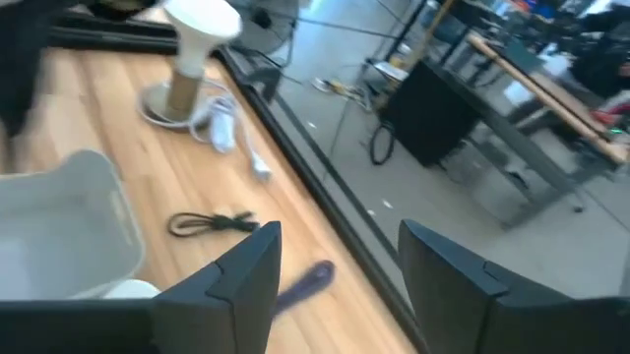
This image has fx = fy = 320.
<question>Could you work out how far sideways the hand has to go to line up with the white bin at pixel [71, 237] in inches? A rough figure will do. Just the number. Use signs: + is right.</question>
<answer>-10</answer>
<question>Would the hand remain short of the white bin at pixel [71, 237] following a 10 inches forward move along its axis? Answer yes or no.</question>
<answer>no</answer>
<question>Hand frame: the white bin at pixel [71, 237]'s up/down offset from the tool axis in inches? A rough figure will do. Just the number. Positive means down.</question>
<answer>4</answer>
